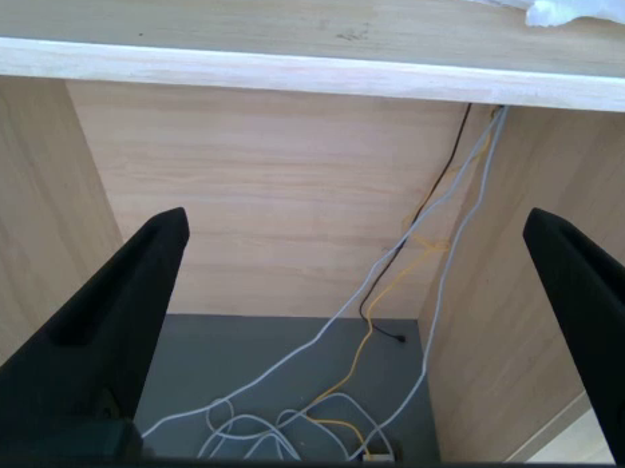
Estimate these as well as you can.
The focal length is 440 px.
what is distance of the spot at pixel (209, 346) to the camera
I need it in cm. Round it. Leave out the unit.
114
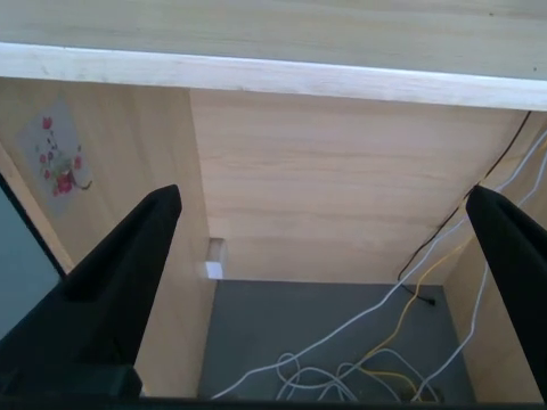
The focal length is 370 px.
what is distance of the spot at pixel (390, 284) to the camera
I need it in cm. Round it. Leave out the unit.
117
